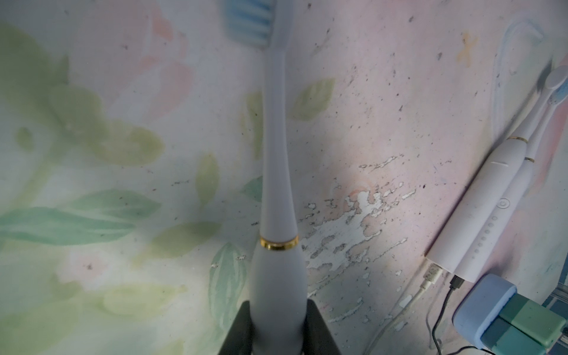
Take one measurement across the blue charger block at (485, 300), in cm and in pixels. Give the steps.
Physical size ≈ 9.8 cm
Endpoints: (464, 338), (500, 277)
Apparent size = √((500 − 464)² + (338 − 277)²) = 71 px
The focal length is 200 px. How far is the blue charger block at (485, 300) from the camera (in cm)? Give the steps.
Distance = focal length × physical size / apparent size = 200 × 9.8 / 71 = 27.6 cm
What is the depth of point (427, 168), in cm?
17.0
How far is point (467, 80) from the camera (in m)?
0.16
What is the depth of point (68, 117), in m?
0.07
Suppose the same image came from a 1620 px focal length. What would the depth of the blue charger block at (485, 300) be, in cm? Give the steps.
Distance = focal length × physical size / apparent size = 1620 × 9.8 / 71 = 223.6 cm
